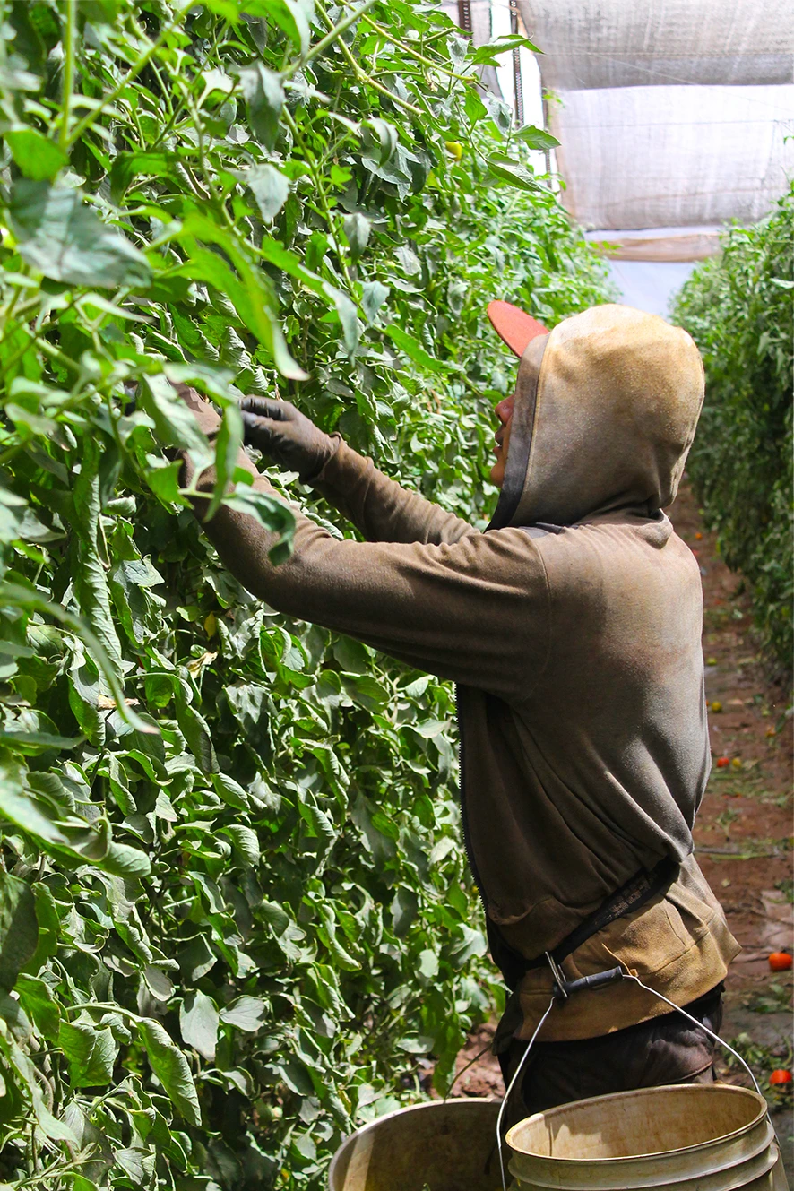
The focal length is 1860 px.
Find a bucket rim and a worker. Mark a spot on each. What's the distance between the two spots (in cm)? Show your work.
Bucket rim: pixel (645, 1091), depth ≈ 220.3 cm
Worker: pixel (546, 683), depth ≈ 215.7 cm
Gap across the image ≈ 50.0 cm
Depth gap = 220.3 - 215.7 = 4.6 cm
Distance = sqrt(gap across the image^2 + depth gap^2) = sqrt(50.0^2 + 4.6^2) = 50.2 cm
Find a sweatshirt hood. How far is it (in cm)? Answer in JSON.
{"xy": [600, 418], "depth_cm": 222.0}
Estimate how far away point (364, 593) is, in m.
2.048
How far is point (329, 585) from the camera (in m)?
2.028
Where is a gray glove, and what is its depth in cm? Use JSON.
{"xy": [286, 436], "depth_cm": 218.5}
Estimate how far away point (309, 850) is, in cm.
247.8
